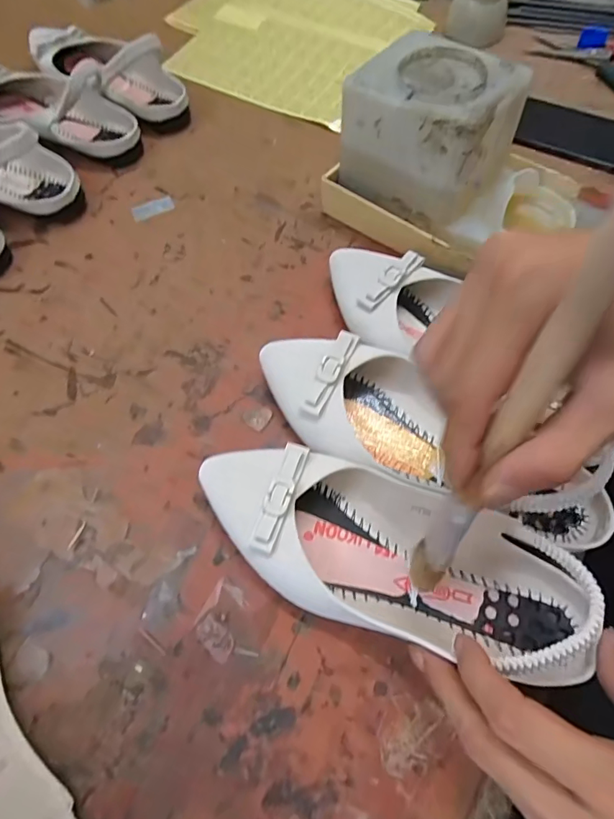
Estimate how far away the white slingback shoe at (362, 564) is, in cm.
27.4
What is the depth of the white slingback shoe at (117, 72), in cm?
51.9
